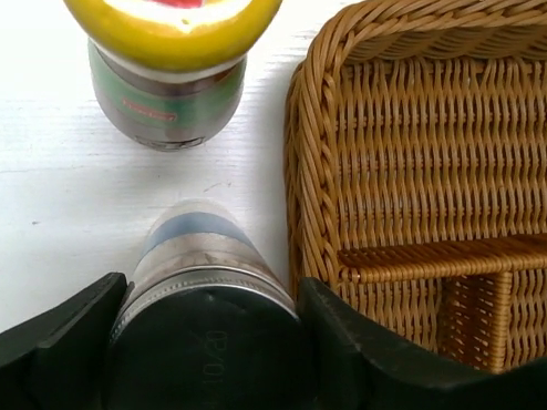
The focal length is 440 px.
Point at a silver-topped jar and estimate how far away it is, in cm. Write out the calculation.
Location: (209, 382)
Edges: (120, 313), (315, 386)
Size in pixels = sqrt((315 - 120)^2 + (386 - 313)^2) = 208 px
Real size: about 5.3 cm
Distance = focal length * real size / size in pixels = 440 * 5.3 / 208 = 11.2 cm
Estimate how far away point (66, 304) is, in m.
0.114
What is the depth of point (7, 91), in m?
0.226
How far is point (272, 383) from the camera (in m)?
0.109
